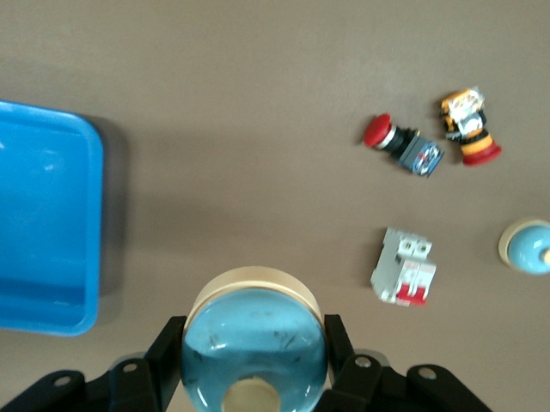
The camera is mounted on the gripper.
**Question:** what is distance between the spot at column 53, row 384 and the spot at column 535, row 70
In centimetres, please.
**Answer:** The distance of the spot at column 53, row 384 from the spot at column 535, row 70 is about 46.7 cm.

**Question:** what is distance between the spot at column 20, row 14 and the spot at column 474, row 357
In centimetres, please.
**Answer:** The distance of the spot at column 20, row 14 from the spot at column 474, row 357 is about 66.7 cm.

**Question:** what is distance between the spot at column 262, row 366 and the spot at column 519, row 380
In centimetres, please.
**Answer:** The distance of the spot at column 262, row 366 from the spot at column 519, row 380 is about 52.0 cm.

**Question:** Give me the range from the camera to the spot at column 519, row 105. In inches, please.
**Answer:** Along the camera's viewing axis, the spot at column 519, row 105 is 14.1 in out.

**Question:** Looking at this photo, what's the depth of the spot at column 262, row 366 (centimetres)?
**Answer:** The spot at column 262, row 366 sits 11.5 cm from the camera.

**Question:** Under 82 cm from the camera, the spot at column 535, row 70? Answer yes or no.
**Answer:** Yes.

